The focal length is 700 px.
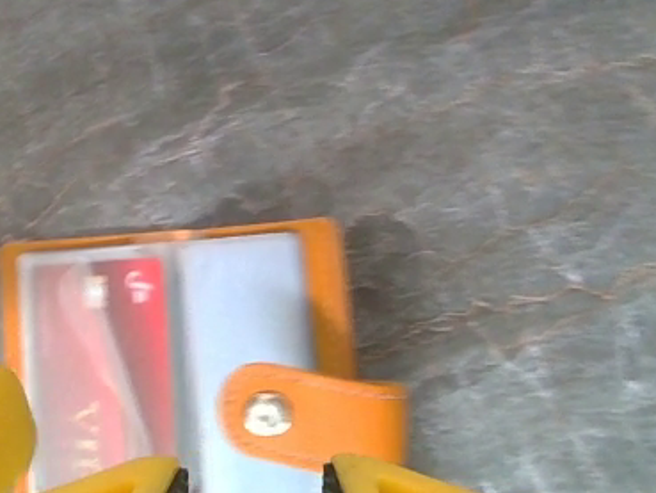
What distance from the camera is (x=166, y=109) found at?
231 mm

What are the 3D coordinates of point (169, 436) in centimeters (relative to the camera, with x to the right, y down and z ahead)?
(-5.1, 6.1, 22.2)

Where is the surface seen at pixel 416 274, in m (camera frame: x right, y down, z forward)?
(0.025, 0.008, 0.207)

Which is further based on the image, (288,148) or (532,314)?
(288,148)

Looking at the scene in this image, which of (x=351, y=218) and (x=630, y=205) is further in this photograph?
(x=351, y=218)

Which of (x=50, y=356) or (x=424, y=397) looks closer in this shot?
(x=424, y=397)

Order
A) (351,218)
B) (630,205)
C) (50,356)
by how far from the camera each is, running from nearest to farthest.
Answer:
(630,205) → (351,218) → (50,356)

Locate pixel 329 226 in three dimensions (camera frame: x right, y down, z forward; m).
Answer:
(0.000, -0.006, 0.200)

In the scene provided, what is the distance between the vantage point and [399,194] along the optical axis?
0.682ft

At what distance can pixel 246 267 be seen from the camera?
201 mm

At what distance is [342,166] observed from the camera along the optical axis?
213 millimetres

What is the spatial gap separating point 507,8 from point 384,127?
4.7cm

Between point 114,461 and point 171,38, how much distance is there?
5.67 inches

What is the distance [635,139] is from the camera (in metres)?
0.19

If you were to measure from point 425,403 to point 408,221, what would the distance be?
0.174 ft

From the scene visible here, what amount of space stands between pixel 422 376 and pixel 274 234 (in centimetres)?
6.0

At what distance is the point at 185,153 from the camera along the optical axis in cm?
23.0

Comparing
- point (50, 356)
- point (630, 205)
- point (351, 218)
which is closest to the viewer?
point (630, 205)

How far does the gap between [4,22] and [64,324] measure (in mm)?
120

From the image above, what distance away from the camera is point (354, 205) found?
8.34 inches

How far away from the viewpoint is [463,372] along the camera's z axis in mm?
204

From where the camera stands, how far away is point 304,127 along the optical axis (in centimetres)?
21.6

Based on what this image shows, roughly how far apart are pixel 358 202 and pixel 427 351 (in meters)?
0.05
